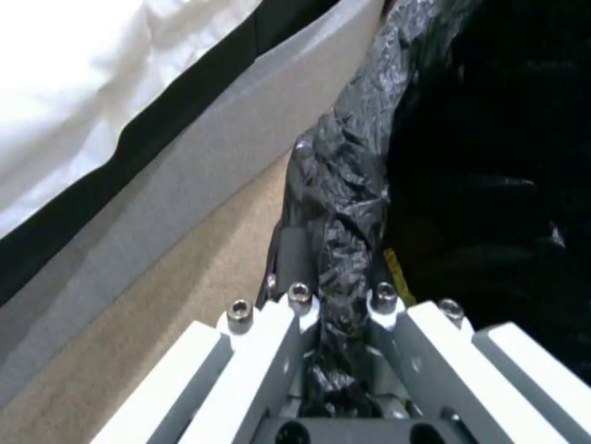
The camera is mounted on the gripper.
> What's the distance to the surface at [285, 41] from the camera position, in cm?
61.7 centimetres
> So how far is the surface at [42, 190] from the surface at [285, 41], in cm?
48.1 centimetres
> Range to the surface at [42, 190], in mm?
266 millimetres
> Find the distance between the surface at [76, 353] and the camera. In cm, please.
47.7 centimetres
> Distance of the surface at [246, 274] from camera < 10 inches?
Nope
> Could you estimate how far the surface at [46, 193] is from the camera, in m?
0.272 metres
